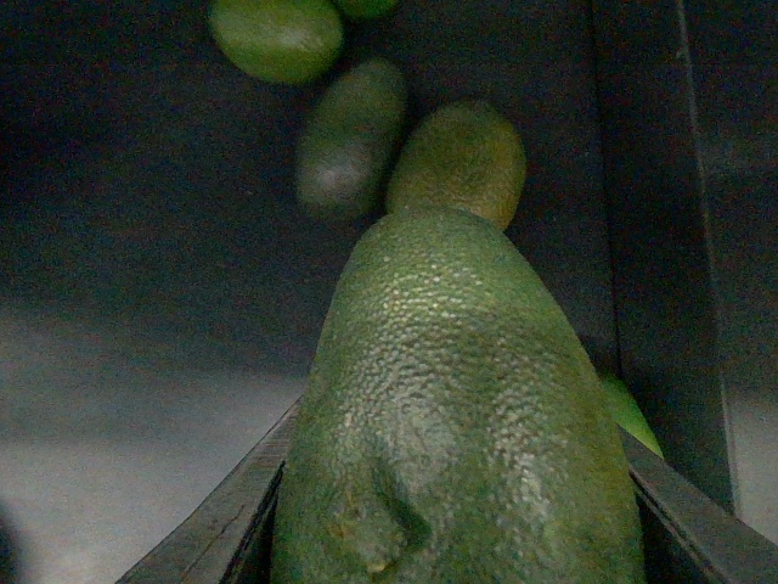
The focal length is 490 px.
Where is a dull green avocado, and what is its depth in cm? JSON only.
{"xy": [457, 455], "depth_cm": 5.7}
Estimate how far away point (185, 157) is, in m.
0.319
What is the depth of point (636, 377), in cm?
25.4
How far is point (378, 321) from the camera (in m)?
0.066
